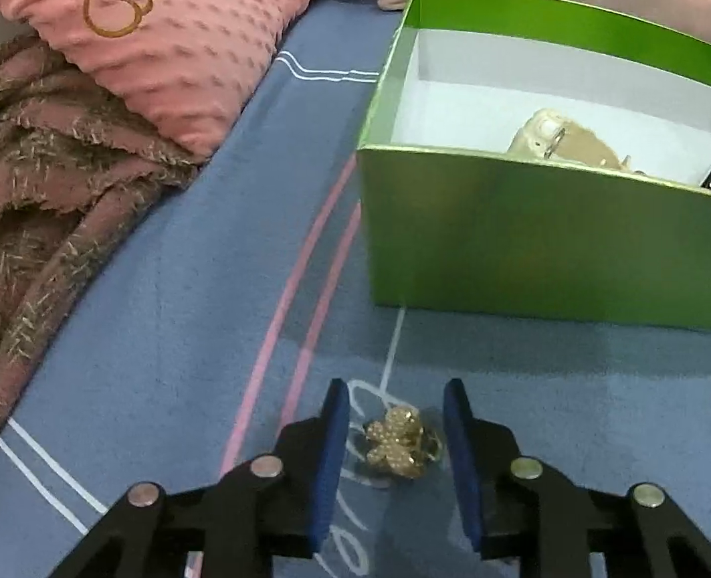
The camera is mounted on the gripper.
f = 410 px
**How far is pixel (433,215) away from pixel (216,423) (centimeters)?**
About 10.3 cm

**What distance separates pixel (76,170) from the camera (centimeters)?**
About 17.8 cm

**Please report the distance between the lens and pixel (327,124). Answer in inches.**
About 9.5 in

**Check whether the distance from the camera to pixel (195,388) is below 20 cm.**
Yes

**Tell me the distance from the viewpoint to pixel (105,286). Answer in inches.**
About 7.2 in

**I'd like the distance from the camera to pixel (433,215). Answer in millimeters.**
About 115 mm

